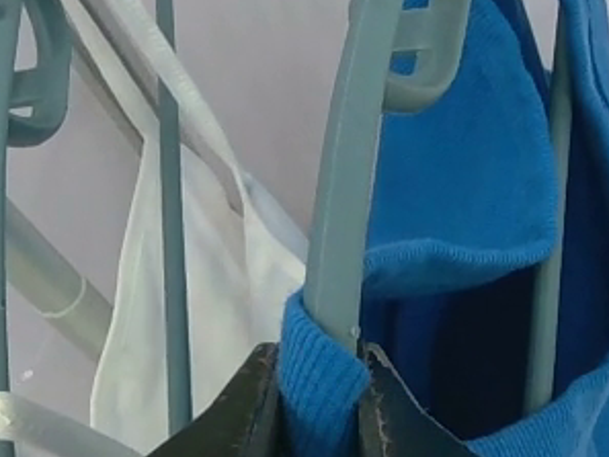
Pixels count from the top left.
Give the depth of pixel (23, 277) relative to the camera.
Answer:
about 257 millimeters
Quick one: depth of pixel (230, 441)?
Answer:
about 96 millimeters
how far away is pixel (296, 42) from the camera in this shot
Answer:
about 545 millimeters
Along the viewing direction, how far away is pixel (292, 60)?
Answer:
about 561 millimeters
